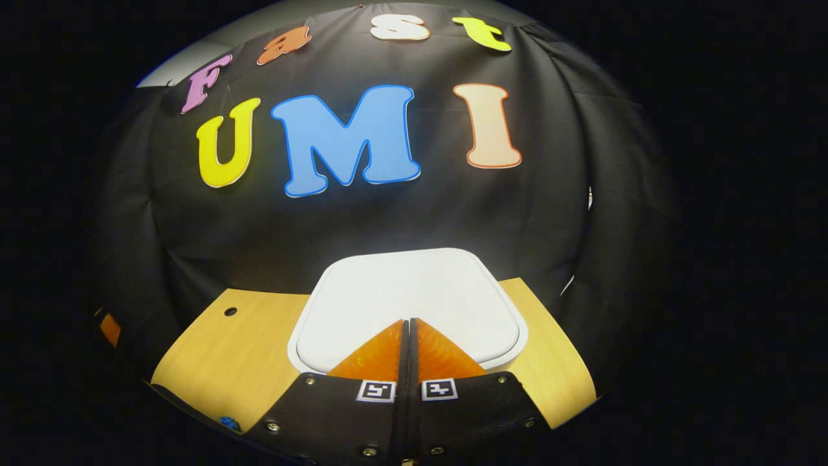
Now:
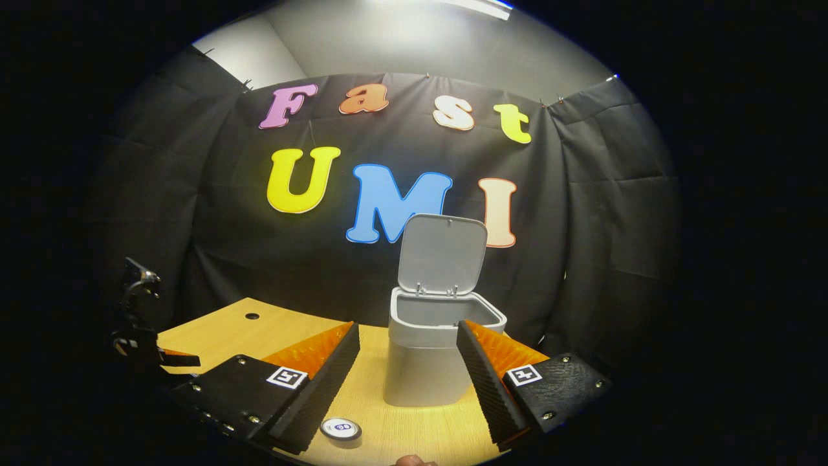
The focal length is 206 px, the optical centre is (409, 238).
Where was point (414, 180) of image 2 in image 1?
[357, 101]
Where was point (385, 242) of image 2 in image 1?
[338, 186]
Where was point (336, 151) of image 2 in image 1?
[255, 102]
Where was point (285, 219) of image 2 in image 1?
[224, 194]
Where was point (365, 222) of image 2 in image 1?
[303, 169]
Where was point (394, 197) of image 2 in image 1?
[332, 126]
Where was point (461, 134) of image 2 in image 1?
[414, 44]
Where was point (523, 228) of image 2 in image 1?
[528, 143]
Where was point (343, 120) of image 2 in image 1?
[261, 71]
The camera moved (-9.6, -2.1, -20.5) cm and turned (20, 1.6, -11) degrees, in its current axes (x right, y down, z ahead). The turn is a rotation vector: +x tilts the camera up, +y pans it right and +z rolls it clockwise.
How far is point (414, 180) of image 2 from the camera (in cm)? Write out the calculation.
Same point in image 1: (357, 101)
Lens distortion: too large to triangulate
Depth: about 69.7 cm
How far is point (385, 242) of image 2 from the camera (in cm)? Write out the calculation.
Same point in image 1: (338, 186)
Lens distortion: too large to triangulate
Depth: about 69.6 cm
